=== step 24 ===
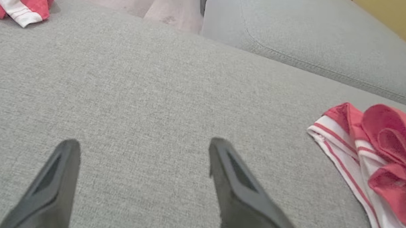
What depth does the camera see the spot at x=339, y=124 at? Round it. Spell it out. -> Twenty-nine centimetres.
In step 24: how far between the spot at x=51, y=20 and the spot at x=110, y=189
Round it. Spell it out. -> Twenty-two centimetres.
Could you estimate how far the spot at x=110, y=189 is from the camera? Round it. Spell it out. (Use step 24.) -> Eighteen centimetres.
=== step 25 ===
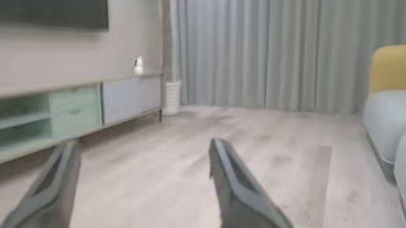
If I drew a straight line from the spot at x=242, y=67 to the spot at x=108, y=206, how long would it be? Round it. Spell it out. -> Two hundred eighty-three centimetres.
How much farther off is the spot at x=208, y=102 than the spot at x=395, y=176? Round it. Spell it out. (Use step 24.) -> Five centimetres.
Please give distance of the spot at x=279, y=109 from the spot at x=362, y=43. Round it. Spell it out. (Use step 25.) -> One hundred centimetres.
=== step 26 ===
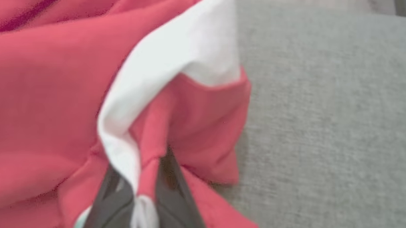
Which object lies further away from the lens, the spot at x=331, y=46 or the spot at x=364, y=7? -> The spot at x=364, y=7.
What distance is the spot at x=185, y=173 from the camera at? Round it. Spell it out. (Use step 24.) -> Twenty centimetres.
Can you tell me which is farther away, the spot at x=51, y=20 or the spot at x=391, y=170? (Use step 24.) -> The spot at x=51, y=20.
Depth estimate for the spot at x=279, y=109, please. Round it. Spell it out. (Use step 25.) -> Three hundred eighty-four centimetres.
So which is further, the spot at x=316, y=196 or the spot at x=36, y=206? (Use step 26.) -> The spot at x=316, y=196.
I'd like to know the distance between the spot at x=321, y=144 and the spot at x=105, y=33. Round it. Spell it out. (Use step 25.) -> One hundred ninety-four centimetres.
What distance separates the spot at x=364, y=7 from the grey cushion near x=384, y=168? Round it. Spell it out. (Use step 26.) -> Seventy-six centimetres.
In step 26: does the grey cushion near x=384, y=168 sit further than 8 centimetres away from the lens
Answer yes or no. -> Yes.
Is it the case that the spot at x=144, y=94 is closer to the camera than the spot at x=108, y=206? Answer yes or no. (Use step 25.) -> No.
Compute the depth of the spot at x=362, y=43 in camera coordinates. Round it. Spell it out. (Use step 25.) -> Three hundred forty-eight centimetres.
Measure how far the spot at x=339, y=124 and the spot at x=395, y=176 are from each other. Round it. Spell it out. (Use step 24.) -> Seven centimetres.
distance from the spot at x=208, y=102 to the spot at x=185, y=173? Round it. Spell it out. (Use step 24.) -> Nine centimetres.
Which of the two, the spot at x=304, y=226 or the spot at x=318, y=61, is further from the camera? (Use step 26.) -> The spot at x=318, y=61.
